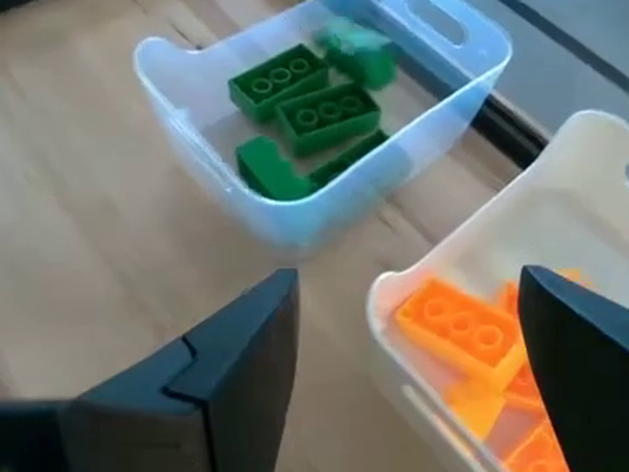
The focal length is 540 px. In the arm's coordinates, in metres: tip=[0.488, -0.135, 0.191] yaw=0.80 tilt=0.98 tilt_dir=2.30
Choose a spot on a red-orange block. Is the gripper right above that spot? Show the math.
Red-orange block: at (451, 322)
Going straight down, the gripper lands at: (347, 458)
Offset right in the image ≈ 0.051 m
Offset up in the image ≈ 0.061 m
Image right, in the arm's axes = (cos(yaw), sin(yaw)) = (cos(0.80), sin(0.80)) = (0.697, 0.717)
Image up, in the arm's axes = (-sin(yaw), cos(yaw)) = (-0.717, 0.697)
Move = offset right * image right + offset up * image up = 0.051 * (0.697, 0.717) + 0.061 * (-0.717, 0.697) = (-0.008, 0.079) m
Target = tip + move = (0.488, -0.135) + (-0.008, 0.079) = (0.480, -0.056) m
Length of the move = sqrt((-0.008)^2 + 0.079^2) = 0.079 m
Lined up (within 0.02 m)? 0.079 >= 0.02, so no
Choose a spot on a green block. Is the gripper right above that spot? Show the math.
Green block: at (290, 77)
Going straight down, the gripper lands at: (347, 458)
Offset right in the image ≈ -0.046 m
Offset up in the image ≈ 0.234 m
Image right, in the arm's axes = (cos(yaw), sin(yaw)) = (cos(0.80), sin(0.80)) = (0.697, 0.717)
Image up, in the arm's axes = (-sin(yaw), cos(yaw)) = (-0.717, 0.697)
Move = offset right * image right + offset up * image up = -0.046 * (0.697, 0.717) + 0.234 * (-0.717, 0.697) = (-0.200, 0.130) m
Target = tip + move = (0.488, -0.135) + (-0.200, 0.130) = (0.288, -0.005) m
Length of the move = sqrt((-0.200)^2 + 0.130^2) = 0.239 m
Lined up (within 0.02 m)? 0.239 >= 0.02, so no
